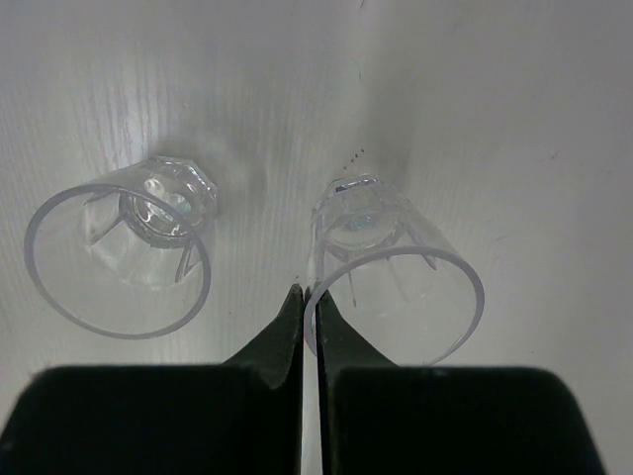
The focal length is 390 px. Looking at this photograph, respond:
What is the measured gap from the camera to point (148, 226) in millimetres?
205

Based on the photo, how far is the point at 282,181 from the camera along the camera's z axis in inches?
7.84

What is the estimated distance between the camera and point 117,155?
0.188 meters

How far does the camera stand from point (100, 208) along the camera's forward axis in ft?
0.640

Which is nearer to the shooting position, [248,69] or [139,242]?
[248,69]

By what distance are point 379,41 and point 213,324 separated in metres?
0.180

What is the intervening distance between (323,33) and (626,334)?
281 mm

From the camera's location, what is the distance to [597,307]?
0.825 feet

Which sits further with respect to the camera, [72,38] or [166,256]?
[166,256]

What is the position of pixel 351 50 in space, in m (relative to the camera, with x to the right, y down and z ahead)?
(0.017, -0.085, 0.174)

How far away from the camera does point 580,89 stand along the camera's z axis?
0.188m

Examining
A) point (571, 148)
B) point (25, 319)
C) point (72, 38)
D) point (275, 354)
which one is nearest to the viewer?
point (275, 354)

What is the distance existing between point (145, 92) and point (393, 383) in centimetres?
18.4

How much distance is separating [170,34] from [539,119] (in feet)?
0.593

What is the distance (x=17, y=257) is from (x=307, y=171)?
0.542 feet

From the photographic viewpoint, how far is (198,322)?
23.6 centimetres

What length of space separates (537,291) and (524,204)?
6.4 centimetres

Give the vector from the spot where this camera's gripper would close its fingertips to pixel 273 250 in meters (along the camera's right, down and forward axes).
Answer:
(-0.021, -0.014, 0.068)

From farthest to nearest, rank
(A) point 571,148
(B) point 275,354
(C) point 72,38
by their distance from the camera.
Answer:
1. (A) point 571,148
2. (C) point 72,38
3. (B) point 275,354

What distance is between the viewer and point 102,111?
17.8cm

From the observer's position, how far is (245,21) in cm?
16.6

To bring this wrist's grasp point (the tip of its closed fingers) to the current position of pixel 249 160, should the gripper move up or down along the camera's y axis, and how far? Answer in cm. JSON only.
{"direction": "up", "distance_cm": 5.9}

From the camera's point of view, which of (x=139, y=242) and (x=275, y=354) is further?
(x=139, y=242)

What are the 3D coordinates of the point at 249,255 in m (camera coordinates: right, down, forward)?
(-0.036, 0.010, 0.217)

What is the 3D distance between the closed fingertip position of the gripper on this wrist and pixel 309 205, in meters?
0.068

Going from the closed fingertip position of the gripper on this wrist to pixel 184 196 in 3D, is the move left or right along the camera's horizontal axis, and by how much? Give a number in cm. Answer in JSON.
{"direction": "left", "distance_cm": 6.4}

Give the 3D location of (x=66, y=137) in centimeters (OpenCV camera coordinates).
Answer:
(-11.8, -4.8, 18.2)
